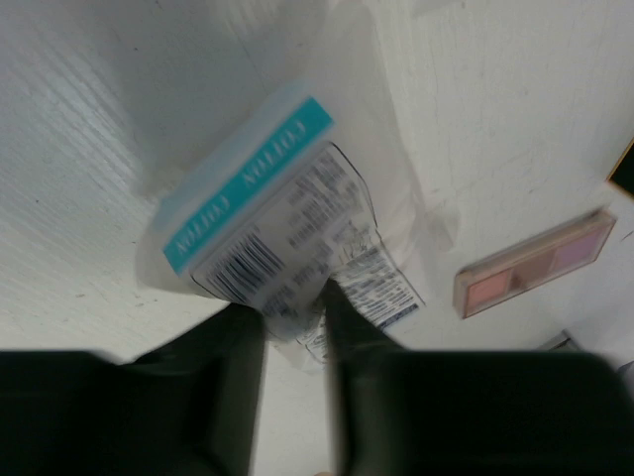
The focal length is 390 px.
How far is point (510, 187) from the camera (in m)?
0.200
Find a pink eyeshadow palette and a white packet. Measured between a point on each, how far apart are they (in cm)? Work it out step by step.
Pink eyeshadow palette: pixel (569, 247), depth ≈ 25.3 cm
White packet: pixel (307, 197), depth ≈ 11.0 cm
Offset in the image plane ≈ 17.2 cm
Depth offset = 25.3 − 11.0 = 14.3 cm
Straight-line distance = √(offset in the image plane² + depth offset²) = √(17.2² + 14.3²) = 22.4 cm
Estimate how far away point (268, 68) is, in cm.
12.0
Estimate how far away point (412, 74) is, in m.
0.137
